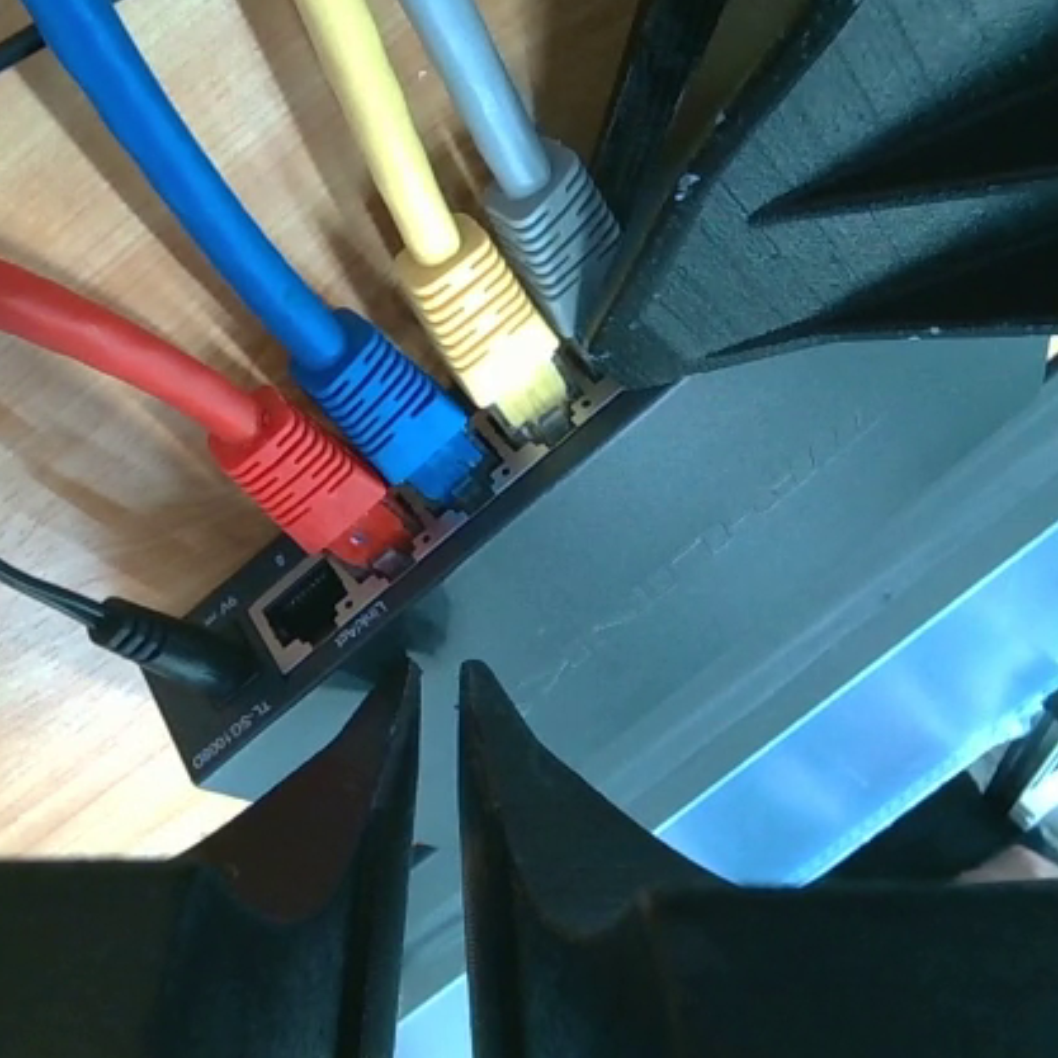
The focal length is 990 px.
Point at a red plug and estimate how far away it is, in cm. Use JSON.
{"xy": [298, 473], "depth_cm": 11.9}
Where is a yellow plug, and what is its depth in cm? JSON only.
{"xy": [501, 346], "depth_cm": 12.1}
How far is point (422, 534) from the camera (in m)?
0.140
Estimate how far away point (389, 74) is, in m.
0.094
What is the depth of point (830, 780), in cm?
48.8
